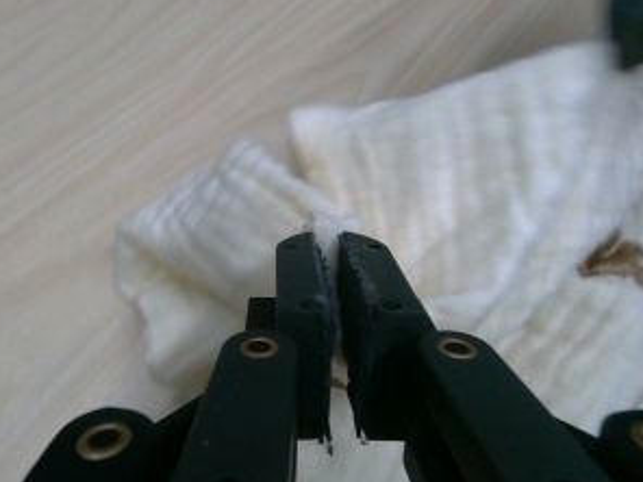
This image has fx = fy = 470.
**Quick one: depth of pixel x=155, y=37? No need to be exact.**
0.24 m

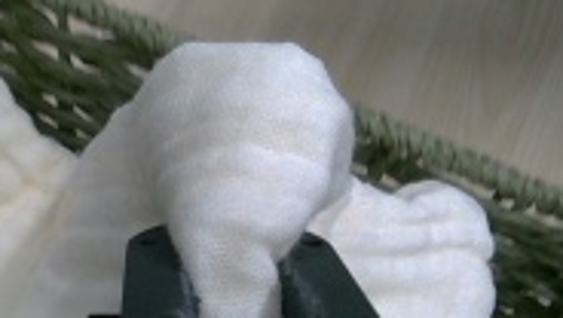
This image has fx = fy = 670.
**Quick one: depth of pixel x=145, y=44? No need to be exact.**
0.15 m

